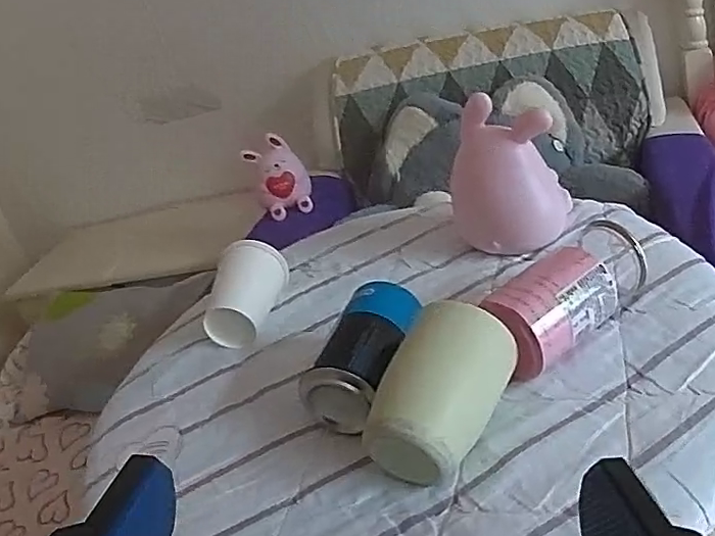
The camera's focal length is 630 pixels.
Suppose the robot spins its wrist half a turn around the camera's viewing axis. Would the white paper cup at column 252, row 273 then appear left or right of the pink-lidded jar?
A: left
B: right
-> B
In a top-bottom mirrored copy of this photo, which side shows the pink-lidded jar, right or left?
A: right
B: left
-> A
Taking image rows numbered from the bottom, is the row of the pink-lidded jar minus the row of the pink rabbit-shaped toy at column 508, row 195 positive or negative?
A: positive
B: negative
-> B
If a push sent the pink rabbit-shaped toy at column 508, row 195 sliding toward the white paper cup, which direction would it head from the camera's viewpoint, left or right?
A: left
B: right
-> A
